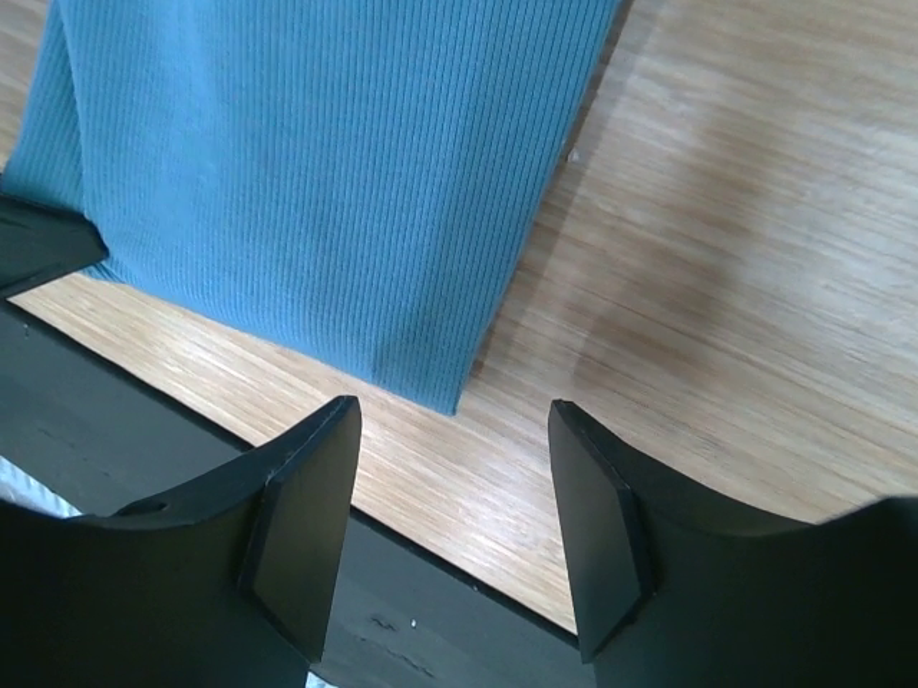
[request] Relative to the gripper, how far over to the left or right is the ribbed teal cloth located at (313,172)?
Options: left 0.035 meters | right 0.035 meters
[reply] left 0.035 meters
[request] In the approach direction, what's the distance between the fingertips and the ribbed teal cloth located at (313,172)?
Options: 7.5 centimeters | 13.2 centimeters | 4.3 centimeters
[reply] 4.3 centimeters
